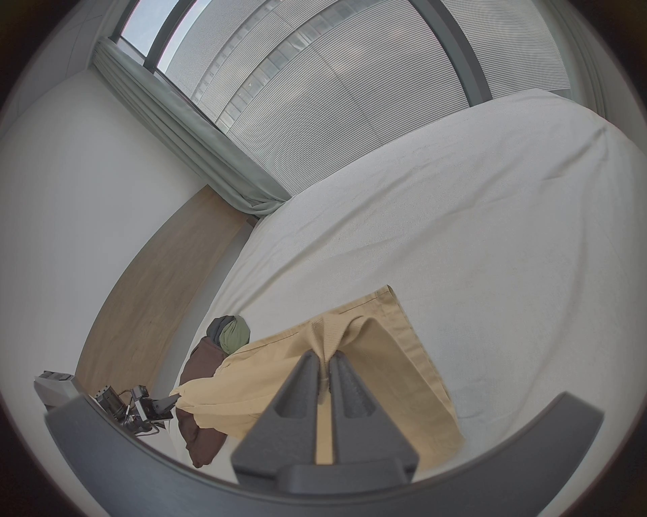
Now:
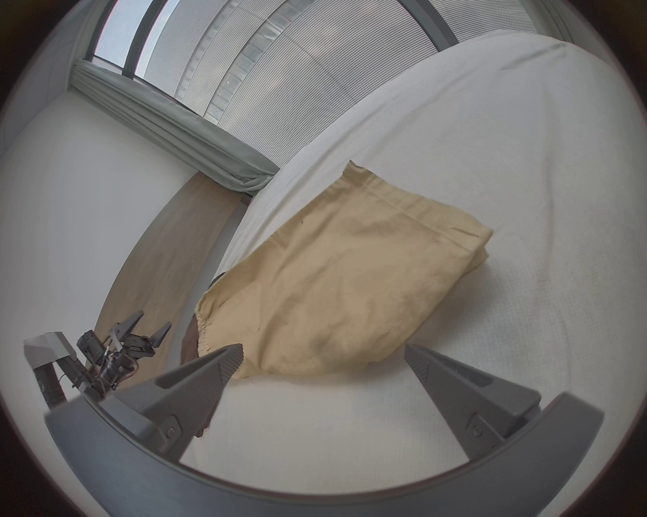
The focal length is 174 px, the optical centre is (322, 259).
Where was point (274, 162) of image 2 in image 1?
[285, 187]
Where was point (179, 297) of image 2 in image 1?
[175, 317]
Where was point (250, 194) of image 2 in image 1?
[256, 216]
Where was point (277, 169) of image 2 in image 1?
[287, 196]
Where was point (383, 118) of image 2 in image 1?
[411, 201]
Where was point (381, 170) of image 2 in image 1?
[403, 293]
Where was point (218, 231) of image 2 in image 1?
[220, 252]
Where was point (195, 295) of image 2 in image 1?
[191, 316]
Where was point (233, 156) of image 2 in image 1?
[244, 177]
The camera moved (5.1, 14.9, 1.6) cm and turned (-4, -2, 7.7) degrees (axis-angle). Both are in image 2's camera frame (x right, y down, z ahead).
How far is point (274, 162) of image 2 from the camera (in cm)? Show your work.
Match in image 1: (285, 187)
Lens distortion: too large to triangulate
Depth by eye: about 112.9 cm
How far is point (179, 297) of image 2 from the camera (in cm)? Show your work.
Match in image 1: (175, 317)
Lens distortion: too large to triangulate
Depth by eye: about 73.0 cm
